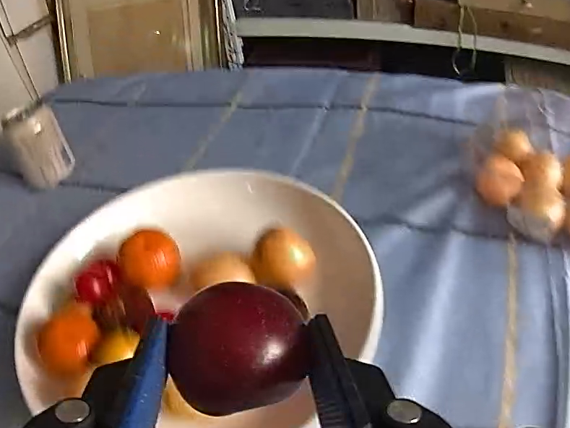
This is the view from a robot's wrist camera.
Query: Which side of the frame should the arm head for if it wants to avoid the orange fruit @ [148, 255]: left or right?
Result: right
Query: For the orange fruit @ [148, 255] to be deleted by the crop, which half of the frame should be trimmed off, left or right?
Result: left
